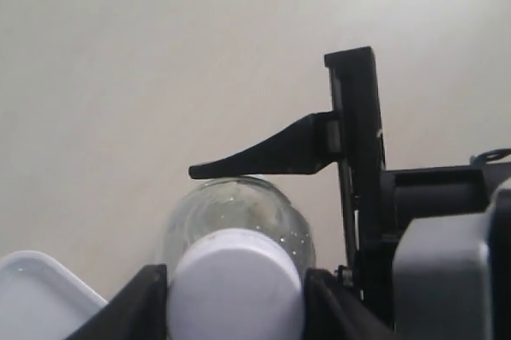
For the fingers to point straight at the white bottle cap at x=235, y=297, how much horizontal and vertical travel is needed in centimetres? 0 centimeters to the left / 1 centimeter up
